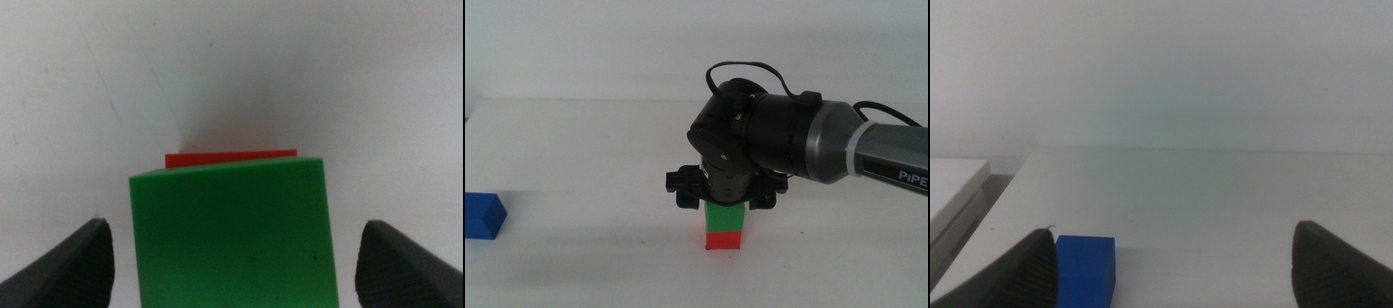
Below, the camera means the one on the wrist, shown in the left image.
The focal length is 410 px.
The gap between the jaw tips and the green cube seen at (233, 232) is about 1.1 cm.
